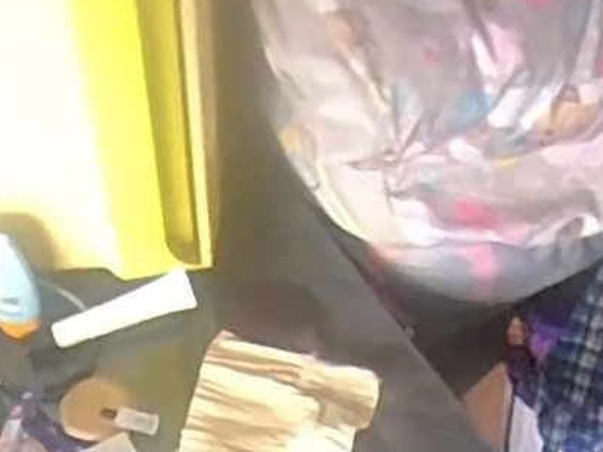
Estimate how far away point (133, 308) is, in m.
0.671
